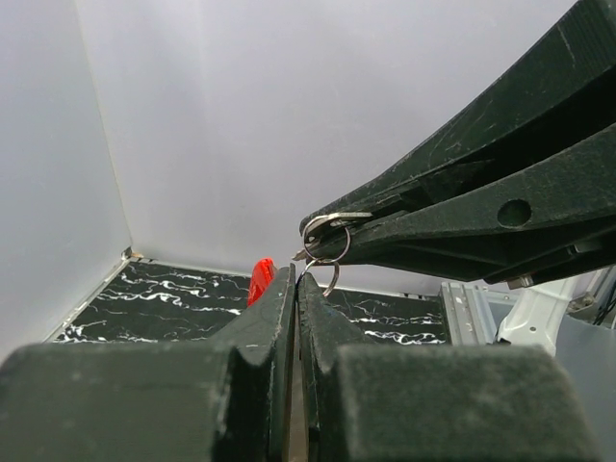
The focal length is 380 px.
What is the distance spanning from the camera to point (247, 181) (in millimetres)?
773

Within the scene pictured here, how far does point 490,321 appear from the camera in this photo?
0.73 meters

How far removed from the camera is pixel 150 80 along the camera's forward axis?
27.74 inches

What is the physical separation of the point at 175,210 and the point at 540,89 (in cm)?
82.4

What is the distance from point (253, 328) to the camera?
0.287ft

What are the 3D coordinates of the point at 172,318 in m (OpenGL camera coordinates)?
(-0.249, -0.164, -0.730)

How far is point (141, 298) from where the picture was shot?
2.544 ft

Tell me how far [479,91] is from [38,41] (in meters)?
0.72

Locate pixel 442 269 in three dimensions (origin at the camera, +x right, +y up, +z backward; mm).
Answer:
(61, -15, -164)

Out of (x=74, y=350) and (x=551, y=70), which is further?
(x=551, y=70)

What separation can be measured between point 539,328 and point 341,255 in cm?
43.7

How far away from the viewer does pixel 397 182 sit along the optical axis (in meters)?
0.14

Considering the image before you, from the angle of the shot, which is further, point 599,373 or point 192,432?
point 599,373

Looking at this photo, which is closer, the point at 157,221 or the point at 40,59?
the point at 40,59

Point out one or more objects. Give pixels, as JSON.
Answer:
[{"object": "keyring", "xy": [327, 236]}]

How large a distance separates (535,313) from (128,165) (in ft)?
2.61

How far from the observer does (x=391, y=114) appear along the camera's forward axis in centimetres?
64.5

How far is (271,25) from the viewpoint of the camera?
2.003ft
